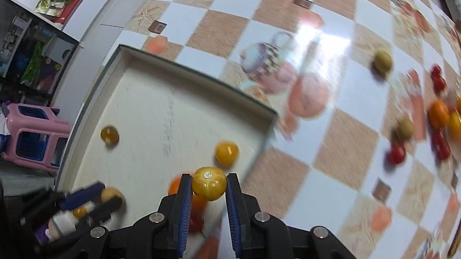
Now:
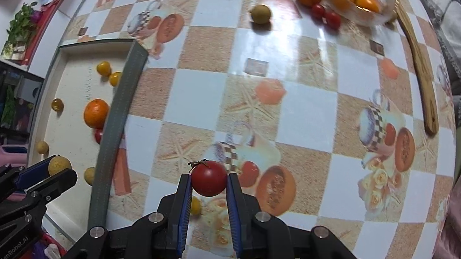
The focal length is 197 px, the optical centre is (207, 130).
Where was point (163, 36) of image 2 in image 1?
[300, 105]
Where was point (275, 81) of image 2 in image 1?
[387, 210]
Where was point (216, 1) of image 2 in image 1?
[364, 79]
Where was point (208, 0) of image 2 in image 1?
[356, 74]
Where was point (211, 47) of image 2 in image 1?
[353, 153]
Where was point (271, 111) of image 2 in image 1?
[375, 238]
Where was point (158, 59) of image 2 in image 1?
[289, 141]
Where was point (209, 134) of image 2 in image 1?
hidden
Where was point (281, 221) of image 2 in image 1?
on the gripper
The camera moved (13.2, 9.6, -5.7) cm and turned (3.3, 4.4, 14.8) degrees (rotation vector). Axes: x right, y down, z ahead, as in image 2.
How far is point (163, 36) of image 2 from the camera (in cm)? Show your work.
In image 1: (300, 105)
Lens distortion: too large to triangulate
Estimated depth ≈ 24.7 cm
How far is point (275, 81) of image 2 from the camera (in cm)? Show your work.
In image 1: (387, 210)
Lens distortion: too large to triangulate
Estimated depth ≈ 19.9 cm
